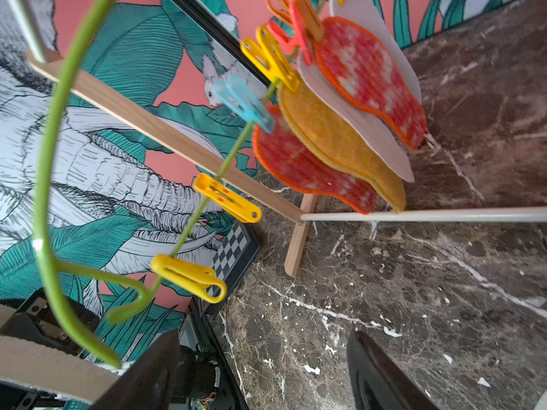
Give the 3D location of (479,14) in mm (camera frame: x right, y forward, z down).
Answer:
(340, 411, -296)

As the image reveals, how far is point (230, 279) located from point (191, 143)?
354 millimetres

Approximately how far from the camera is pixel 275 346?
418mm

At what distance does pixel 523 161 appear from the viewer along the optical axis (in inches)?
10.60

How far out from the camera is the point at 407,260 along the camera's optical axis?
314 mm

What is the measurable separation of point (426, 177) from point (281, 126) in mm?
246

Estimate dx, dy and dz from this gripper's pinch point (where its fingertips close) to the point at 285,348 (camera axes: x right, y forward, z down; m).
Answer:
(0.025, 0.308, 0.183)

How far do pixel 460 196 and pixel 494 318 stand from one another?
0.433 feet

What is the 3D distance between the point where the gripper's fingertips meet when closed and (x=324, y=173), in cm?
20.5

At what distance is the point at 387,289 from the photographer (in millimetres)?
317

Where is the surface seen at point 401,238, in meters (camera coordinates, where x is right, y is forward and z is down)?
(0.177, 0.332, 0.044)

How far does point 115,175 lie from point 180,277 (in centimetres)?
58.7

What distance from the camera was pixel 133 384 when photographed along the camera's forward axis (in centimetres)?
6.2

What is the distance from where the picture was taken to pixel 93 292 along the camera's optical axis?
0.616m

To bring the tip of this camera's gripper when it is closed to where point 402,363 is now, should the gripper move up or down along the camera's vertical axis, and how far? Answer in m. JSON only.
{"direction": "down", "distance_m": 0.118}

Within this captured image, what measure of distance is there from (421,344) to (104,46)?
83.9 cm

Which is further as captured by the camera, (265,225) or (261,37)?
(265,225)

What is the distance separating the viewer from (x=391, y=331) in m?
0.293

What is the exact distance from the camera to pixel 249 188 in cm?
40.4

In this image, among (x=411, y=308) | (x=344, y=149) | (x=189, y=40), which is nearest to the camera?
(x=344, y=149)

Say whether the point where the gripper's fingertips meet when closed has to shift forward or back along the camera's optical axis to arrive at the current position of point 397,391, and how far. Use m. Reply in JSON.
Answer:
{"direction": "back", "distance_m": 0.029}

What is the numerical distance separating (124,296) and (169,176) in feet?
1.190

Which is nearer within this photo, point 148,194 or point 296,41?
point 296,41

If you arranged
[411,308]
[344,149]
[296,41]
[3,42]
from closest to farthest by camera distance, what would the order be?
[296,41] → [344,149] → [411,308] → [3,42]

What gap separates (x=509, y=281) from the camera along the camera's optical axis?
0.237m

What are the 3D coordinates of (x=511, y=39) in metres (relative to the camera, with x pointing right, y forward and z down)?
(0.316, 0.332, -0.206)

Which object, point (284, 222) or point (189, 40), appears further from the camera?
point (189, 40)
